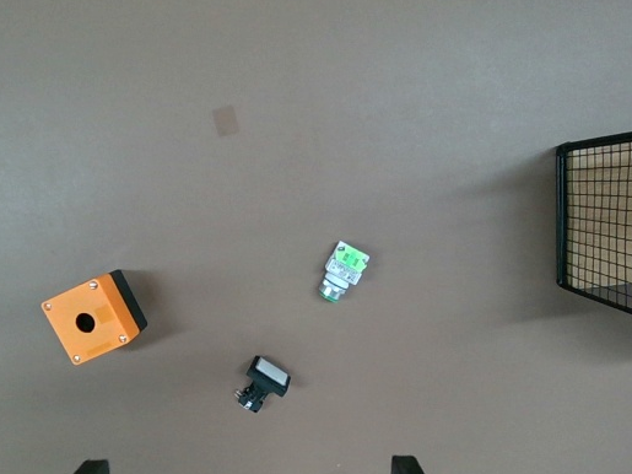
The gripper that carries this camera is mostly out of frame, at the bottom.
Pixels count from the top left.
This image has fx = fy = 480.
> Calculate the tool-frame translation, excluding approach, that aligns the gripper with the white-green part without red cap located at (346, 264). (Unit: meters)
0.078 meters right, 0.057 meters up.
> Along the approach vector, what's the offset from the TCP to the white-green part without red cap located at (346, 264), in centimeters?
36.0 centimeters.
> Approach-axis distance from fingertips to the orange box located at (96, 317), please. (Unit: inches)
13.4 inches.
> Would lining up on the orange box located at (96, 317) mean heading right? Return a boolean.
False
